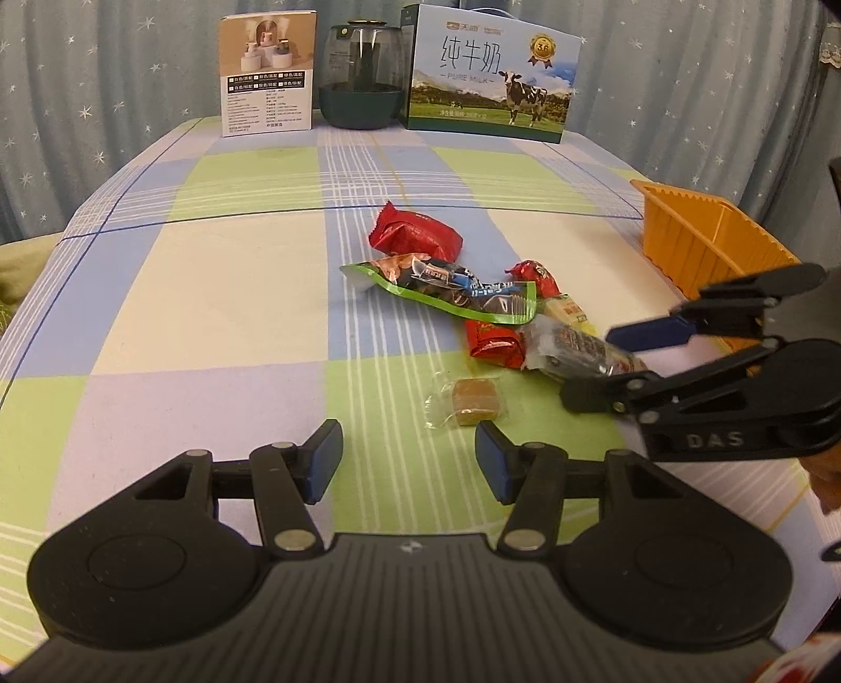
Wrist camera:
Suppose a sound pulse were emitted from the camera. Which would it hit sooner, the small red candy at pixel <494, 344> or the dark jar?
the small red candy

If someone pokes the left side of the small red candy at pixel <494, 344> from the camera's perspective, does it slide farther or closer with respect to the dark jar?
farther

Using a heat-style depth colormap where near is light and far is dark, would the big red packet at pixel <416, 237> or the dark jar be the lighter patch? Answer the big red packet at pixel <416, 237> or the dark jar.
the big red packet

In a mirror-image copy of the picture, is the small red candy at pixel <494, 344> farther left than the dark jar?
yes

